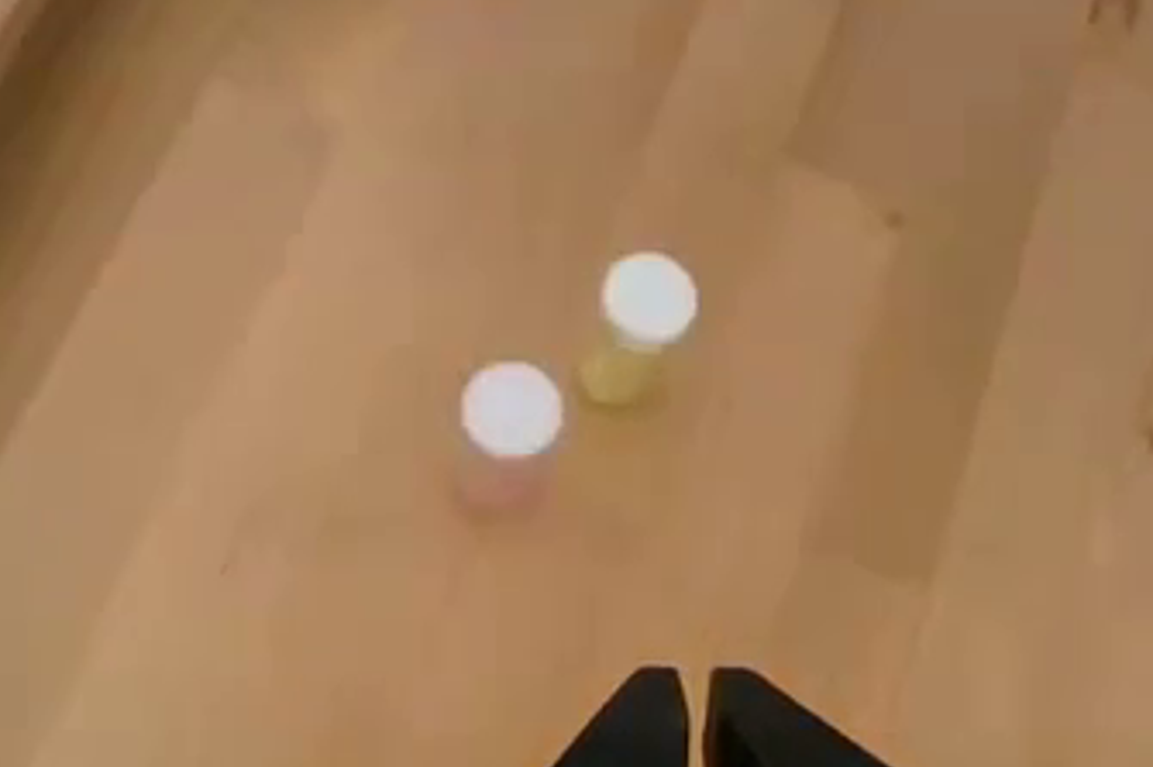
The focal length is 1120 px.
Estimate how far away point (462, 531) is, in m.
0.35
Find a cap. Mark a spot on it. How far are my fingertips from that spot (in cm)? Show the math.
Where the fingertips would meet: at (691, 728), depth ~ 11.0 cm
Cap: at (514, 400), depth ~ 29.5 cm
Forward = object depth - fingertip depth = 29.5 - 11.0 = 18.5 cm
Right of the fingertips ~ -3.0 cm
Down from the fingertips ~ -5.4 cm
Straight-line distance = sqrt(forward**2 + right**2 + down**2) = sqrt(18.5**2 + (-3.0)**2 + (-5.4)**2) = 19.5 cm
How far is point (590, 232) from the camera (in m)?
0.38
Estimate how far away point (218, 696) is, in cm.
32.3
